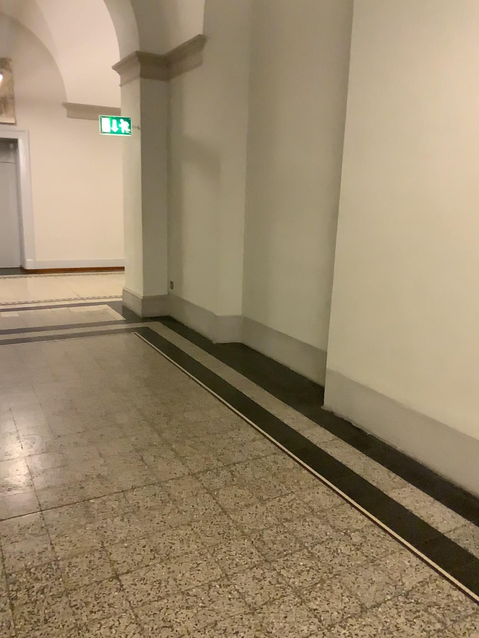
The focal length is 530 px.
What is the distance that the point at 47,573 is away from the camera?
2158mm

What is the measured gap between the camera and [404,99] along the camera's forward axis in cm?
308

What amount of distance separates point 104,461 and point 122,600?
43.3 inches

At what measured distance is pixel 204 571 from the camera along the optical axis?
86.7 inches

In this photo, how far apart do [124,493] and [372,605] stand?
4.31 feet

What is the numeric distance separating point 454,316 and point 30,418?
2762 millimetres

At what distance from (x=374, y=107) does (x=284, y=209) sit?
1.57m

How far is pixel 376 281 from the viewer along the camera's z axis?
3432mm

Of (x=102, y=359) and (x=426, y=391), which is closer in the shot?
(x=426, y=391)

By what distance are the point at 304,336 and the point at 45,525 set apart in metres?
2.74

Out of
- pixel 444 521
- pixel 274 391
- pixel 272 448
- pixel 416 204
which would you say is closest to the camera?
pixel 444 521

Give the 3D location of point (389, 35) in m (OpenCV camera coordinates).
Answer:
(0.90, -1.65, 3.16)

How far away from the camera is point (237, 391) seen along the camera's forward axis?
165 inches

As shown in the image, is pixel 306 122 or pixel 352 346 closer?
pixel 352 346

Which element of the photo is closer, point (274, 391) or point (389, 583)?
point (389, 583)

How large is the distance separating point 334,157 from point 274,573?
3039mm

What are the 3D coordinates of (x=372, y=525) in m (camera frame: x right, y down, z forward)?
(0.64, 1.02, 2.54)

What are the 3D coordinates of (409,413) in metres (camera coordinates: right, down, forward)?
(1.04, 0.62, 3.24)

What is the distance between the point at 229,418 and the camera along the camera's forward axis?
3699 mm

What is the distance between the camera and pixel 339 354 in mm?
3906

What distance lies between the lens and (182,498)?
2723 mm

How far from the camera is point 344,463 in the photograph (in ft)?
10.3

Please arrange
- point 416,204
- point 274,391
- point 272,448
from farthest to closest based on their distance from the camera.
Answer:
point 274,391
point 272,448
point 416,204
